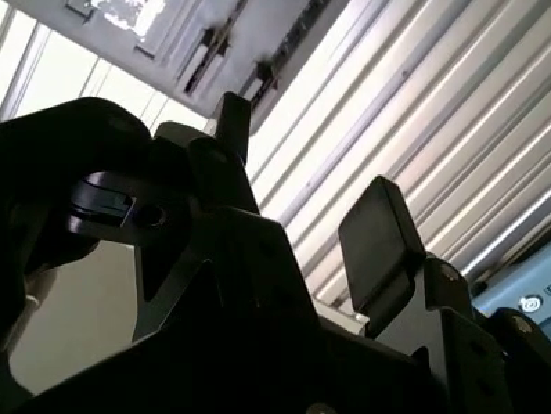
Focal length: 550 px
**How far does pixel [208, 166] sit from pixel [399, 312]?
(A) 0.111 m (B) 0.025 m (C) 0.053 m**
C

**What's the depth of pixel [208, 166] in this frame?
(A) 0.029 m (B) 0.057 m (C) 0.112 m (D) 0.221 m**
C

**What is the depth value of pixel [352, 46]?
(A) 1.154 m (B) 0.325 m (C) 0.172 m (D) 0.612 m**
B

**Depth estimate for pixel [399, 312], please.
(A) 0.122 m (B) 0.269 m (C) 0.083 m (D) 0.181 m**
A

